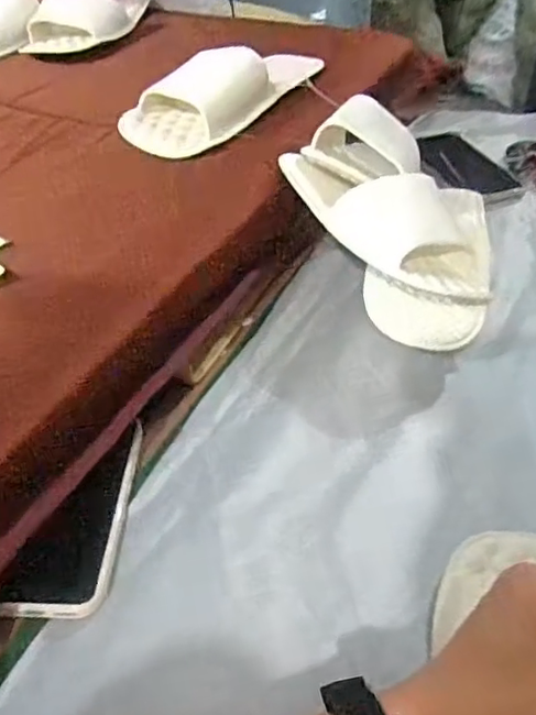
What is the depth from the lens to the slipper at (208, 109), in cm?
69.0
